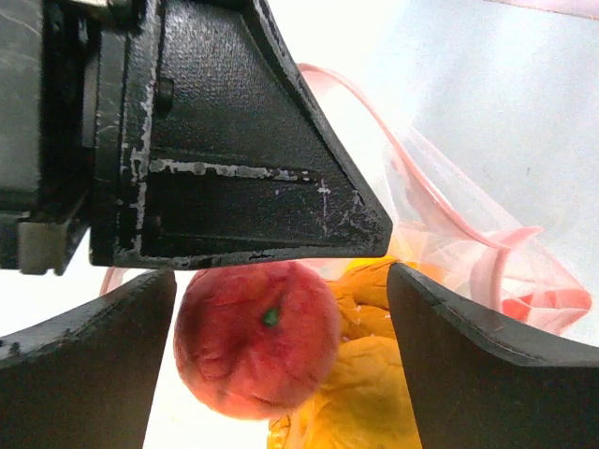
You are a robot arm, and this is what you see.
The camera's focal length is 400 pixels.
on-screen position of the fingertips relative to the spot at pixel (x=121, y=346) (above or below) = above
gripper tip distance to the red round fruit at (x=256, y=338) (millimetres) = 26
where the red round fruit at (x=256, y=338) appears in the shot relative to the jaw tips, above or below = below
